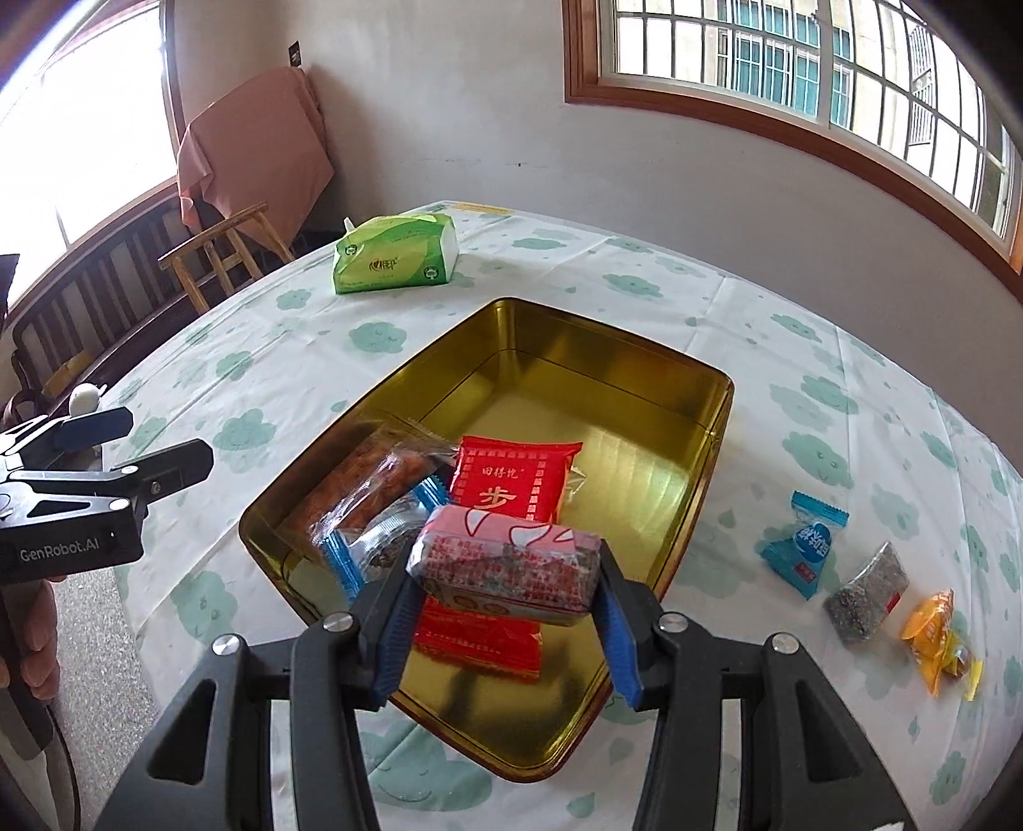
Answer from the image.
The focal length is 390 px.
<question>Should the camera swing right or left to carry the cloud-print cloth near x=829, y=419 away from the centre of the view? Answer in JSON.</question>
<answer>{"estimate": "left"}</answer>
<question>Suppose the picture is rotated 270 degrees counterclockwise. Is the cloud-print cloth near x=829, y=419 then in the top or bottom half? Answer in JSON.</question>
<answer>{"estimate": "bottom"}</answer>
